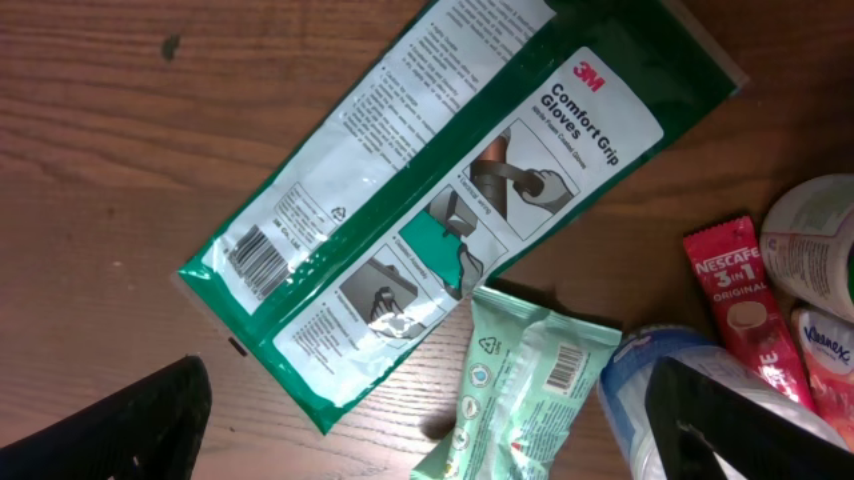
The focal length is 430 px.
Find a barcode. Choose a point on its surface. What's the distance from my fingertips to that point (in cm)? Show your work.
Where the fingertips would meet: at (422, 397), depth: about 9.5 cm
Barcode: at (259, 264), depth: about 25.8 cm
Forward = object depth - fingertip depth = 25.8 - 9.5 = 16.3 cm
Right of the fingertips: about -9.7 cm
Down from the fingertips: about -1.9 cm
Total distance = sqrt(forward^2 + right^2 + down^2) = sqrt(16.3^2 + (-9.7)^2 + (-1.9)^2) = 19.1 cm
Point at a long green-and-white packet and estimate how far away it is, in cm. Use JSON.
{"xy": [541, 352], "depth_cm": 23.6}
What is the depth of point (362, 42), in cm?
23.8
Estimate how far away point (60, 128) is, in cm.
27.2
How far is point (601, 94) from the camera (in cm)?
20.8
